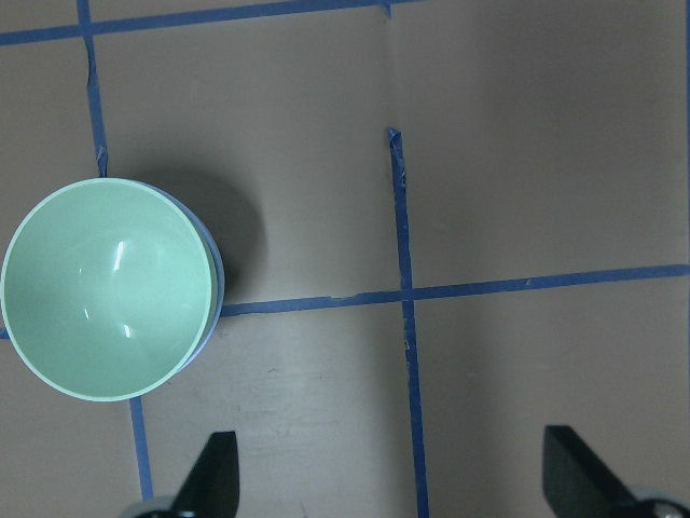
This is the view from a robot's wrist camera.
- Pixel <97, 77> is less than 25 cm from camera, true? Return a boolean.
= False
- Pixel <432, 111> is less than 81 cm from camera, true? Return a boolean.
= True
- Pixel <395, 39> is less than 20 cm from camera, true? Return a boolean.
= False
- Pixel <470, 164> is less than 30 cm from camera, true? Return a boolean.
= False
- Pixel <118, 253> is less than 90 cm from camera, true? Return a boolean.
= True
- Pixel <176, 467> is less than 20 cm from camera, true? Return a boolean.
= False
